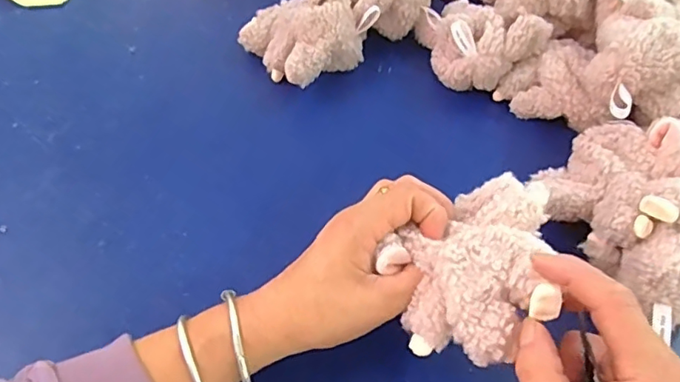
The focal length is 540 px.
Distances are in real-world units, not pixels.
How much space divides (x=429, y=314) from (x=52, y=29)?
1.741 feet

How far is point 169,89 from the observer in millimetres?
538

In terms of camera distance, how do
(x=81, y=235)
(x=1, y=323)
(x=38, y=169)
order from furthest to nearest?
(x=38, y=169), (x=81, y=235), (x=1, y=323)

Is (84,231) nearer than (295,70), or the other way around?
(84,231)

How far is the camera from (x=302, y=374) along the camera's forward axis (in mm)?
350

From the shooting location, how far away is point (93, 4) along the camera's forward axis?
635 millimetres

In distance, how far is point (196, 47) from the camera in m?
0.580

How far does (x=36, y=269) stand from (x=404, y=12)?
0.406 metres

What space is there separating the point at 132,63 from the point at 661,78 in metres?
0.492

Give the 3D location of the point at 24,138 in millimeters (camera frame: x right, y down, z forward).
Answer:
(-290, -48, 505)

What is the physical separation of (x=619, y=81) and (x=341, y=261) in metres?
0.282

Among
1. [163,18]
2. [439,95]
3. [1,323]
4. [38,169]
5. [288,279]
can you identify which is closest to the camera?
[288,279]

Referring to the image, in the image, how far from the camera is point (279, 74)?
53.8 cm

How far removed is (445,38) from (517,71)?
0.248 ft

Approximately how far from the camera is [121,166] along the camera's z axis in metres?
0.483

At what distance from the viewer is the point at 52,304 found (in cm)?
40.4

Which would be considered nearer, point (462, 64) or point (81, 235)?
point (81, 235)

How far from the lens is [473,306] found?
0.963ft

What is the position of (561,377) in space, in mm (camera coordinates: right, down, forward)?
(109, 92, 261)

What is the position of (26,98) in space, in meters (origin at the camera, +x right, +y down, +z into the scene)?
(-0.306, -0.090, 0.536)

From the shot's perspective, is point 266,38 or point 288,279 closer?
point 288,279

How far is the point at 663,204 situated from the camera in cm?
34.9

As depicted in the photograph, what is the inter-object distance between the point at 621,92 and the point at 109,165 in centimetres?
43.9
